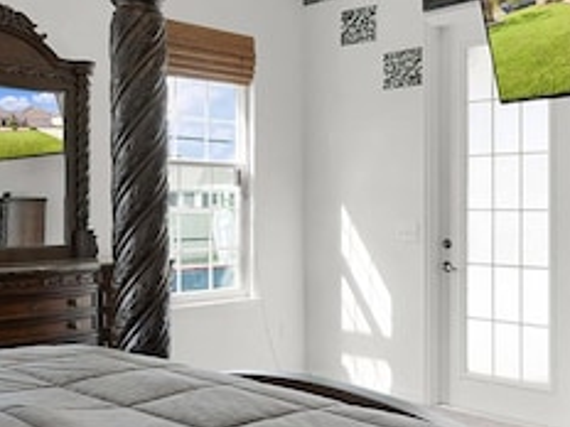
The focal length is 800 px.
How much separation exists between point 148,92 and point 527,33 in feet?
6.39

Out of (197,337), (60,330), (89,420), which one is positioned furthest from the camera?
(197,337)

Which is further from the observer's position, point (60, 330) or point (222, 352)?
point (222, 352)

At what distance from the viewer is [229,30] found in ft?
16.8

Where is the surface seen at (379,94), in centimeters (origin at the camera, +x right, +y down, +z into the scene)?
(60, -76, 512)

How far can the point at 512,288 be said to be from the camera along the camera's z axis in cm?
455

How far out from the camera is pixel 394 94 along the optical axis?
5.04m

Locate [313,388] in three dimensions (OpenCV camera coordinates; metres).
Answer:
(0.07, 0.47, 2.11)

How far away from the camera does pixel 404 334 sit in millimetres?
4964

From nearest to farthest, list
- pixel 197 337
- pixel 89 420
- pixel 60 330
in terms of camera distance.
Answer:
pixel 89 420 → pixel 60 330 → pixel 197 337

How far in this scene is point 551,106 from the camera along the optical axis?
4324 mm

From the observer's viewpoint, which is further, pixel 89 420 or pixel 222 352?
pixel 222 352

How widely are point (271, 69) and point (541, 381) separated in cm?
261

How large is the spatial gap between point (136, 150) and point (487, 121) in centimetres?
271

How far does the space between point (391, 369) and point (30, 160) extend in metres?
2.52

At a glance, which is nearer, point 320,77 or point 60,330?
point 60,330

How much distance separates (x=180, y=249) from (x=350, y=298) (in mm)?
1176

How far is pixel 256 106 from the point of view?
530 centimetres

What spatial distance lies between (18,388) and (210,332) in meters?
3.19

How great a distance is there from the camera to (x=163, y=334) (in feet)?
8.79

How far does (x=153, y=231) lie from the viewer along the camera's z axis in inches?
105

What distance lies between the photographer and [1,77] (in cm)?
401

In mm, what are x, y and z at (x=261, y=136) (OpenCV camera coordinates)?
(-159, -515, 5341)
